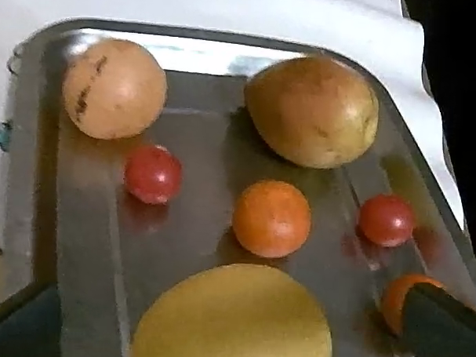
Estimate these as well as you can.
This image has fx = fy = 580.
Please state which is bigger in real life, the brownish pear at (312, 112) or the cherry tomato at (153, 174). Answer: brownish pear
To place the cherry tomato at (153, 174) at the brownish pear at (312, 112), would a person move it down or up in the picture? Answer: up
For the big yellow pear at (230, 352) to reach the pinkish apple, which depth direction relative to the camera is needed: farther or closer? Answer: farther
If the robot picked up the big yellow pear at (230, 352) and set it down at the cherry tomato at (153, 174), would the object move farther from the camera or closer to the camera? Answer: farther
To get the brownish pear at (312, 112) over to the big yellow pear at (230, 352), would it have to move closer to the camera or farther from the camera? Answer: closer
